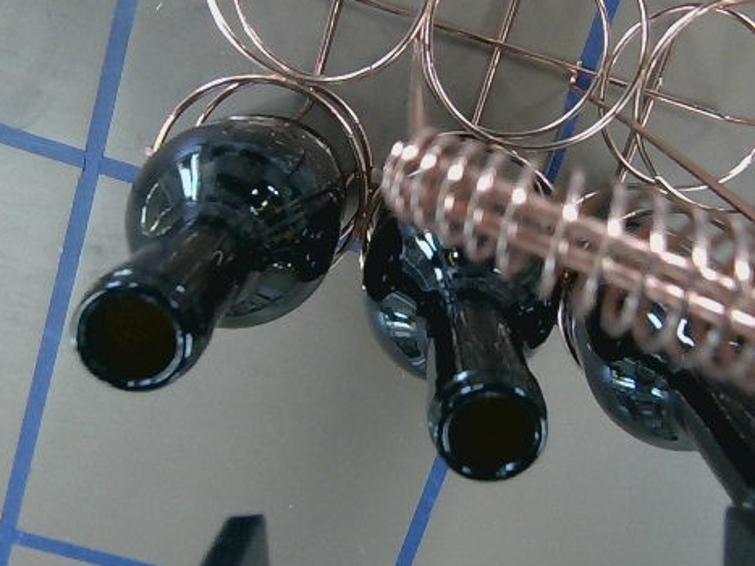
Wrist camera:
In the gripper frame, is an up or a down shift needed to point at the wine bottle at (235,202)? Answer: up
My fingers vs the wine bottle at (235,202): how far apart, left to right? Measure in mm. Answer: 72 mm to the left
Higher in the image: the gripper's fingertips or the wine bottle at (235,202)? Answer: the wine bottle at (235,202)
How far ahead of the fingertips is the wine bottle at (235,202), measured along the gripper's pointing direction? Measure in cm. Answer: 7.1 cm
